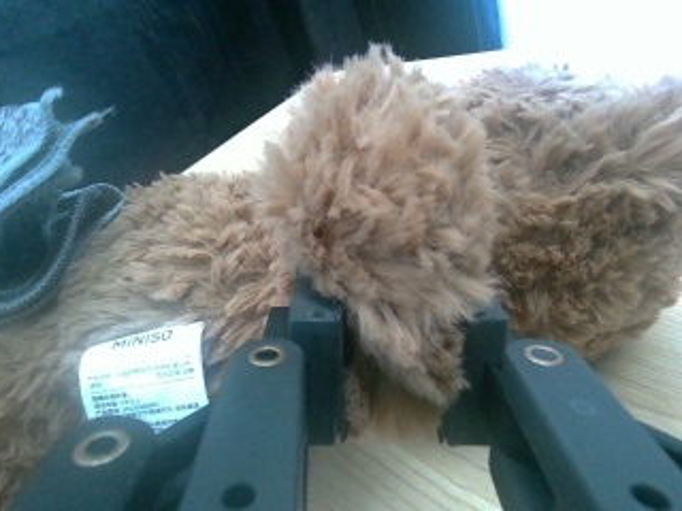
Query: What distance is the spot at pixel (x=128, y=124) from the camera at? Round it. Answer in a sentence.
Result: The camera's distance to the spot at pixel (x=128, y=124) comes out to 111 cm.
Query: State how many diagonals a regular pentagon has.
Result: A regular pentagon has five diagonals.
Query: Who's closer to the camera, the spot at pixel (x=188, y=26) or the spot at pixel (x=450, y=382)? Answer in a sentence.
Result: For the spot at pixel (x=188, y=26) versus the spot at pixel (x=450, y=382), closer to the camera is the spot at pixel (x=450, y=382).
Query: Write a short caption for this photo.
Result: A robot gripper closes in on part of a fluffy brown plush toy.
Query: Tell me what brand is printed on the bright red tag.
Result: The tag is white rather than red, and it reads MINISO.
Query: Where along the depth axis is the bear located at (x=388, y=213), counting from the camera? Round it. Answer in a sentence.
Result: The z-distance from the camera to the bear located at (x=388, y=213) is 8 cm.
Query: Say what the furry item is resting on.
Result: The furry item is resting on a light wooden surface.
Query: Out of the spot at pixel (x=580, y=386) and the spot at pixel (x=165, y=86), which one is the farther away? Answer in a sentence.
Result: Comparing how far the spot at pixel (x=580, y=386) and the spot at pixel (x=165, y=86) are from the camera, the farther is the spot at pixel (x=165, y=86).
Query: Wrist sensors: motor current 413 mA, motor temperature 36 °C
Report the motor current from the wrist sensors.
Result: The motor current is 413 mA.
